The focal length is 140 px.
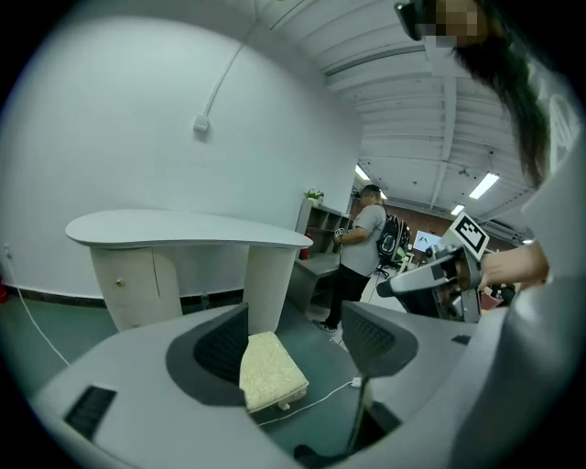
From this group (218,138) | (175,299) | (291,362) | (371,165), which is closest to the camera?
(291,362)

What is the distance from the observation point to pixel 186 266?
84.0cm

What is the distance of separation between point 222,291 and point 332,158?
1.82 metres

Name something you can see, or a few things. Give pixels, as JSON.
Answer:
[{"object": "stool", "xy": [272, 372]}]

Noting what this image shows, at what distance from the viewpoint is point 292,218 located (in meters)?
1.36

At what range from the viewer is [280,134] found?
1.01m

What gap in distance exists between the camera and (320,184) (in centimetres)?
147.7

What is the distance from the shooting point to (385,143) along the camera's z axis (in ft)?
6.45

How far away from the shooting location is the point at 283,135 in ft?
3.39

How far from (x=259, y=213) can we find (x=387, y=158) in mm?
2999

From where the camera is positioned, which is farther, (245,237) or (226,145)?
(226,145)

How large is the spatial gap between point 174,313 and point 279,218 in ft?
3.44

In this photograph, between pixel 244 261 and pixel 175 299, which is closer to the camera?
pixel 175 299

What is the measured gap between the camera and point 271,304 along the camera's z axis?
79.7 centimetres

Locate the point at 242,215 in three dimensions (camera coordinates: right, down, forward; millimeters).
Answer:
(-399, -148, 1032)

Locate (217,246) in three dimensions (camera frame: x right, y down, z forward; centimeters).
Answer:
(-57.5, 9.3, 96.7)

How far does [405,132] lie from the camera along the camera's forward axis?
1475 millimetres

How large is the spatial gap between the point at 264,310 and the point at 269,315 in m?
0.06
